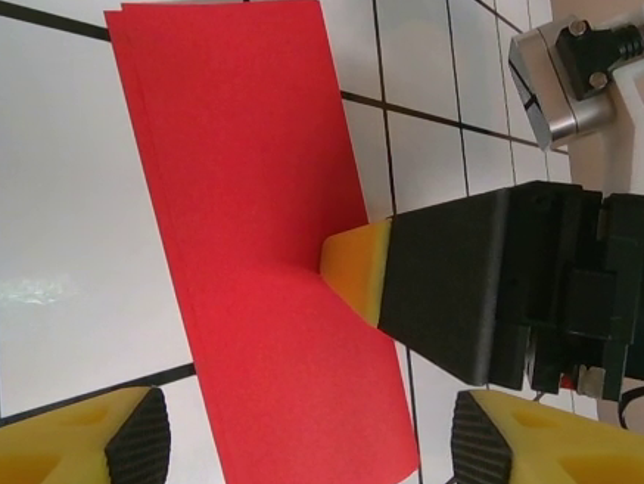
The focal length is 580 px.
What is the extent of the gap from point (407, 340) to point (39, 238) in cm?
11.1

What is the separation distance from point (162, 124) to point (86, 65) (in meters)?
0.03

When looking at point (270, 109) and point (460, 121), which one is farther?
point (460, 121)

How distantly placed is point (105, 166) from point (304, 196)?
8.2cm

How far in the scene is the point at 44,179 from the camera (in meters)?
0.14

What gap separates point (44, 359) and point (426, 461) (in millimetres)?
216

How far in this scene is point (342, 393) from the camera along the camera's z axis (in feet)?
0.75

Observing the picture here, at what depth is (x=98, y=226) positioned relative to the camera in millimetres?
157

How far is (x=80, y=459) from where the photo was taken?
0.07 m

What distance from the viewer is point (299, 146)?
0.721 ft

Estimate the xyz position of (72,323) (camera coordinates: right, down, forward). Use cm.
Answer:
(-6.4, 2.1, 14.9)

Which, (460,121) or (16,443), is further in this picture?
(460,121)

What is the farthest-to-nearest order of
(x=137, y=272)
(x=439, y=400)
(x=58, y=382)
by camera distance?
(x=439, y=400)
(x=137, y=272)
(x=58, y=382)

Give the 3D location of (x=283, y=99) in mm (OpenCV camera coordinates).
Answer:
(-14, -53, 214)

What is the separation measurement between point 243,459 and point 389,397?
7.2cm

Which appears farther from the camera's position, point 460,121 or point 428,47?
point 460,121

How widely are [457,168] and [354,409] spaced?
186 millimetres

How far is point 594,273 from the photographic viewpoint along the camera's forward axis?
0.550 ft

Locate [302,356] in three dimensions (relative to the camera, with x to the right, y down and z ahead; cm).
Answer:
(-0.7, 4.2, 21.7)

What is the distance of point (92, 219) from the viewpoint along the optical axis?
15.5 cm

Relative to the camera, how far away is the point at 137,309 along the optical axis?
0.17 meters

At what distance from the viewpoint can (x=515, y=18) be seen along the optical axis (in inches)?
19.64

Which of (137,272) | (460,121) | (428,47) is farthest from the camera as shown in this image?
(460,121)
